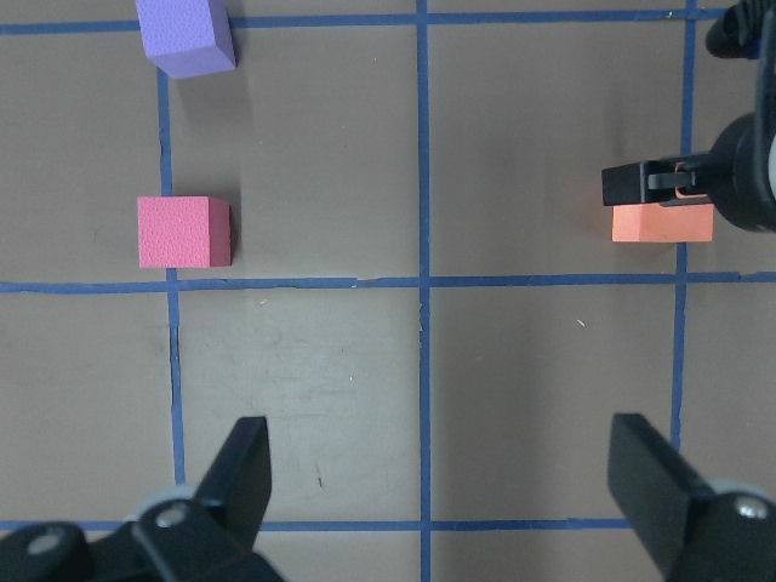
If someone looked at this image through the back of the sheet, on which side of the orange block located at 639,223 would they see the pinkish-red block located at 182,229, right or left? right
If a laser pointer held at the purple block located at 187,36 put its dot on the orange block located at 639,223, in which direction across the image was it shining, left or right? right
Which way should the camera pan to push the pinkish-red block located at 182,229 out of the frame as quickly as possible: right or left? right
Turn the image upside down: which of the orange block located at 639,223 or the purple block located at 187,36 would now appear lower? the purple block
